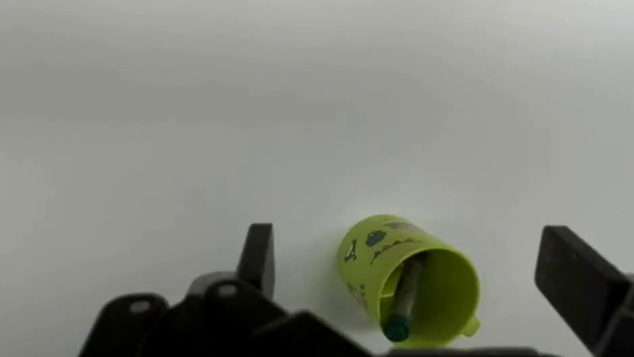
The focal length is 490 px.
<question>Let me know the depth of the surface at (104,32). (Unit: cm)</question>
<answer>35.5cm</answer>
<question>Could you work out the distance between the surface at (104,32) and the surface at (379,46) (cm)?</question>
<answer>21.2cm</answer>
<question>How far off is the surface at (379,46) from whoever took this picture (cm)?</question>
<answer>41.1cm</answer>
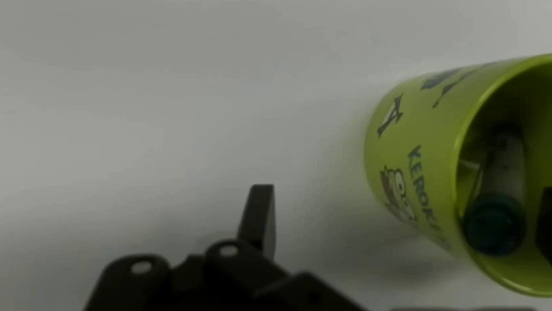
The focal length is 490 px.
<question>Let me know the depth of the surface at (289,172). (Unit: cm)</question>
<answer>24.1cm</answer>
<question>Could you work out the distance between the surface at (166,2) and the surface at (289,172) (cm)?</question>
<answer>9.6cm</answer>
<question>How far off is the surface at (188,184) from whoever took this picture (cm)?</question>
<answer>23.5cm</answer>
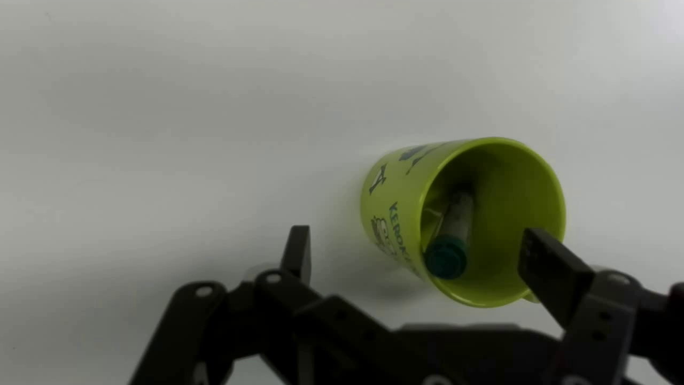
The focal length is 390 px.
<question>Let me know the depth of the surface at (84,214). (Unit: cm)</question>
<answer>22.9cm</answer>
<question>Could you work out the distance between the surface at (592,222) and the surface at (505,366) (cm)?</question>
<answer>28.6cm</answer>
<question>How far off is the surface at (519,119) from whoever took this picture (cm)?</question>
<answer>29.2cm</answer>
